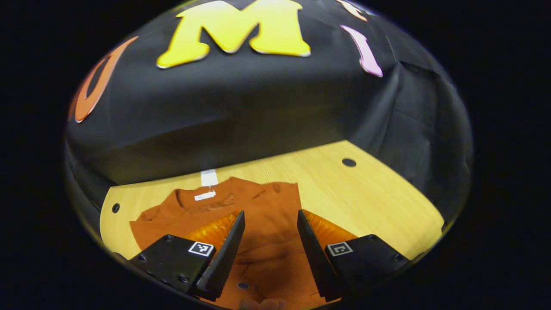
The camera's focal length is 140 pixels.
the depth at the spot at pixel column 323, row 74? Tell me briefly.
292mm or so.
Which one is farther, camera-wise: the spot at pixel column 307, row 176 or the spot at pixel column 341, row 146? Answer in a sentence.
That's the spot at pixel column 341, row 146.
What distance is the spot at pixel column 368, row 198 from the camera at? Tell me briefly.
Close to 297mm.
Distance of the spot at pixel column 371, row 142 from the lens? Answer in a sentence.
It's 577mm away.
